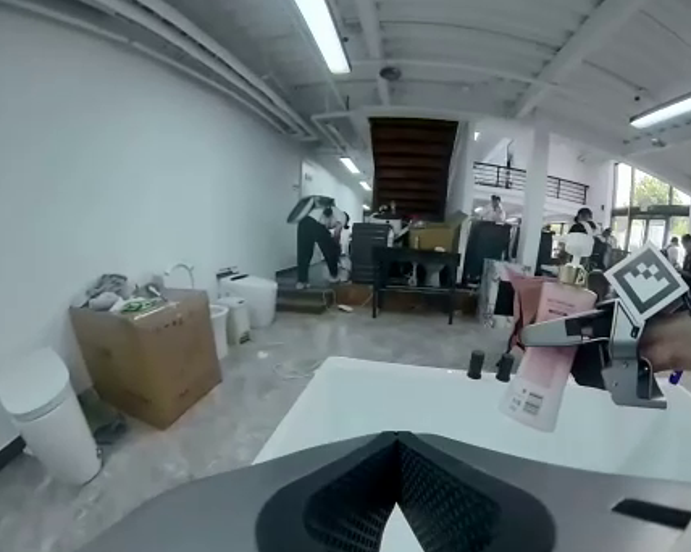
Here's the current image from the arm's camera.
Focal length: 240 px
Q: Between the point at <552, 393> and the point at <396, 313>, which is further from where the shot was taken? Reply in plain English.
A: For the point at <396, 313> versus the point at <552, 393>, the deeper object is the point at <396, 313>.
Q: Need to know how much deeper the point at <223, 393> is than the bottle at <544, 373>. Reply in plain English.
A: Depth-wise, the point at <223, 393> exceeds the bottle at <544, 373> by 1.26 metres.
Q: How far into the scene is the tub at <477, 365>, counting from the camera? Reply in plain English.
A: The tub at <477, 365> has a depth from the camera of 0.66 metres.
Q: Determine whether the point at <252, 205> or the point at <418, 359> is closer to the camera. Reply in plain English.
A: Of the two, the point at <252, 205> and the point at <418, 359>, the one nearest the camera is the point at <418, 359>.
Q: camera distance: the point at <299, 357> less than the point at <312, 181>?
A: Yes.
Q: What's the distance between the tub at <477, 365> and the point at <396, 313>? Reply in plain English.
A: The tub at <477, 365> and the point at <396, 313> are 2.44 metres apart.
